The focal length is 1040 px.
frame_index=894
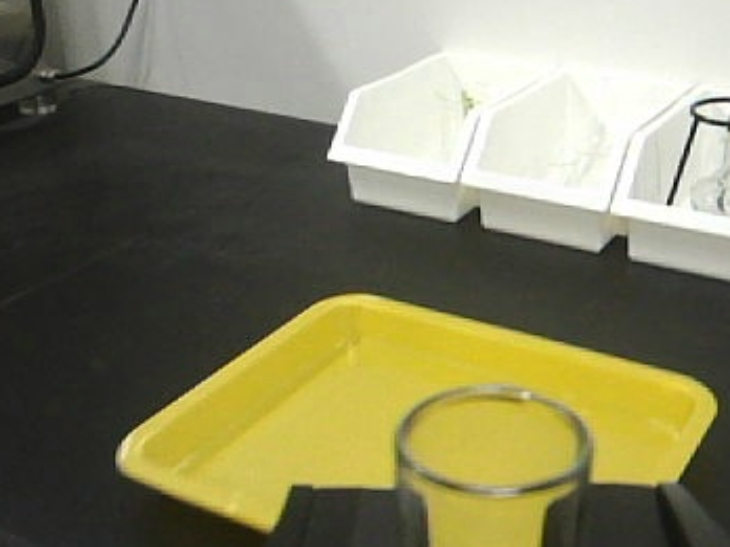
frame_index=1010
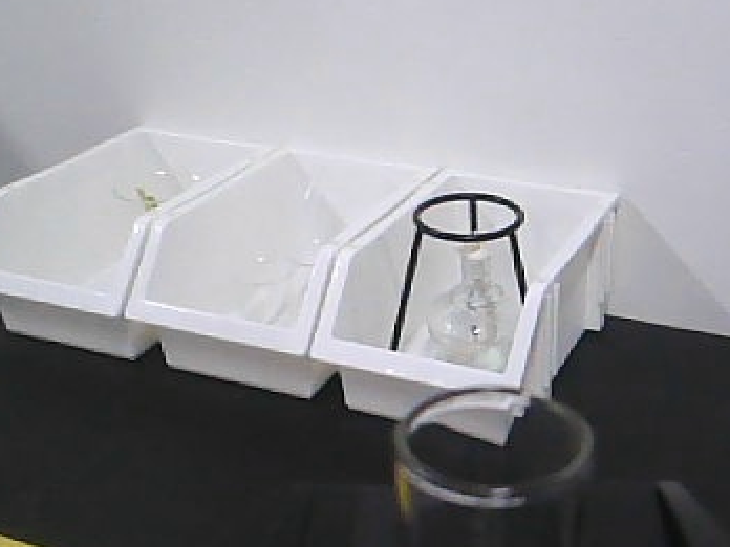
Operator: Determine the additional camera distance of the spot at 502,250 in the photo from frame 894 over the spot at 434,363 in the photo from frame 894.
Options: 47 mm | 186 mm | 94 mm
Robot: 186 mm
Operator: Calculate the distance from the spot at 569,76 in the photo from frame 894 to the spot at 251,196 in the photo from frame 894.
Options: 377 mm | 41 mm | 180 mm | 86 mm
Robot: 377 mm
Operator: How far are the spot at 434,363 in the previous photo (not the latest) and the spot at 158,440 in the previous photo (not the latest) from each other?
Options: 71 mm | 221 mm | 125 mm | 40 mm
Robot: 221 mm
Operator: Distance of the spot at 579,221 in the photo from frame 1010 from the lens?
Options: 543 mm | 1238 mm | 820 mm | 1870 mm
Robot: 820 mm
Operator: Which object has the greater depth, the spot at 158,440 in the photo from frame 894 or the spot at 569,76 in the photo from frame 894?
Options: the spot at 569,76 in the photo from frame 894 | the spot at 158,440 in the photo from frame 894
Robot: the spot at 569,76 in the photo from frame 894
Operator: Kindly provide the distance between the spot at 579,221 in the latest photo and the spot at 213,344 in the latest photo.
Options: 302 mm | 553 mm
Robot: 302 mm
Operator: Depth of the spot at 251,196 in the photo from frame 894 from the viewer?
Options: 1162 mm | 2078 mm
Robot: 1162 mm
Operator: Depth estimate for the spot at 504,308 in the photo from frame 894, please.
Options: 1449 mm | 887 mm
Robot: 887 mm
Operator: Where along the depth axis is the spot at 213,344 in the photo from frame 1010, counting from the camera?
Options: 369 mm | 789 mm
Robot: 789 mm
